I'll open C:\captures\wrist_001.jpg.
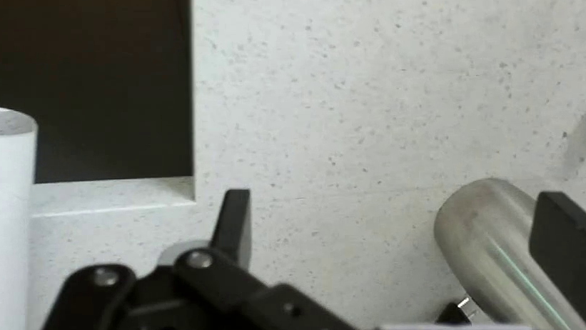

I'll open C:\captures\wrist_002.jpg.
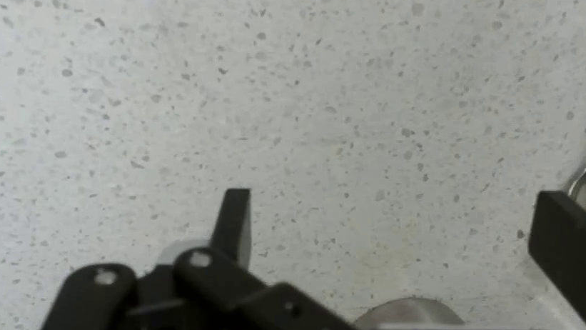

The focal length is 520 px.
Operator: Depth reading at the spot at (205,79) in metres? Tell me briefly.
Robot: Depth: 0.211 m.
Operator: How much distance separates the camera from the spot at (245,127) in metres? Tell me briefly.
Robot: Looks like 0.223 m.
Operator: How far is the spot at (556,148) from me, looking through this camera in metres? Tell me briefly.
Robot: 0.262 m from the camera.
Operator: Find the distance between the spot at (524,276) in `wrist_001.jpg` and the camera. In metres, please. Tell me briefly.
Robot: Somewhere near 0.366 m.
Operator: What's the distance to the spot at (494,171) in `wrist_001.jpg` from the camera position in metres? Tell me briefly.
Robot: That's 0.415 m.
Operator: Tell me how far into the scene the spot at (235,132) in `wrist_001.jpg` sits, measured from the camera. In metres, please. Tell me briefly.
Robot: It's about 0.342 m away.
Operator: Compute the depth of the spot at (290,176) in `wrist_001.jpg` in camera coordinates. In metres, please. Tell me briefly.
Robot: 0.371 m, roughly.
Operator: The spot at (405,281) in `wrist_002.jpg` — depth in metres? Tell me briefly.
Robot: 0.280 m.
